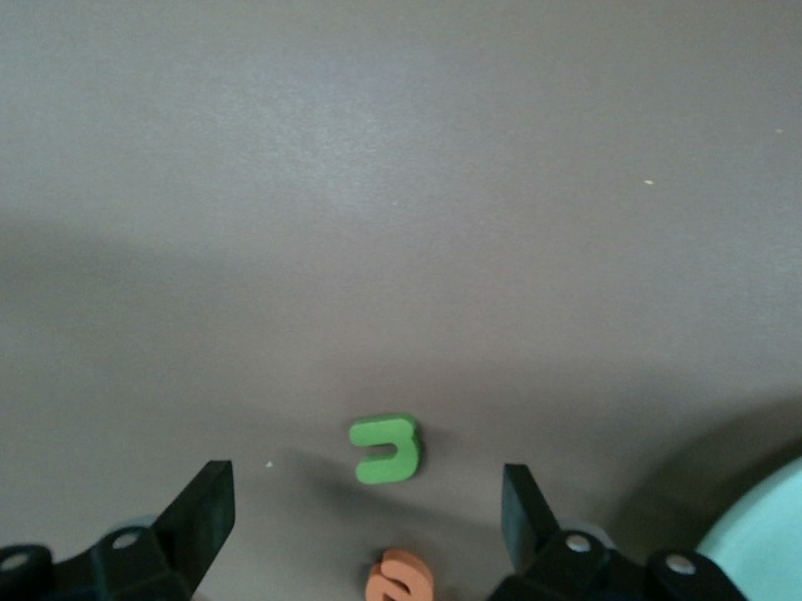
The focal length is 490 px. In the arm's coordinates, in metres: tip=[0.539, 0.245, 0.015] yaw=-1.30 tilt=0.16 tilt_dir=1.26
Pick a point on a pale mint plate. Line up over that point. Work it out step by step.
Pale mint plate: pixel (756, 541)
Going straight down, the gripper lands at: (381, 460)
Gap right in the image ~ 0.127 m
Gap up in the image ~ -0.021 m
Image right, in the arm's axes = (cos(yaw), sin(yaw)) = (cos(-1.30), sin(-1.30)) = (0.267, -0.964)
Image up, in the arm's axes = (-sin(yaw), cos(yaw)) = (0.964, 0.267)
Move = gap right * image right + gap up * image up = 0.127 * (0.267, -0.964) + (-0.021) * (0.964, 0.267) = (0.014, -0.128) m
Target = tip + move = (0.539, 0.245) + (0.014, -0.128) = (0.553, 0.117) m
Length of the move = sqrt(0.014**2 + (-0.128)**2) = 0.129 m
Lined up already (within 0.02 m)? 0.129 >= 0.02, so no
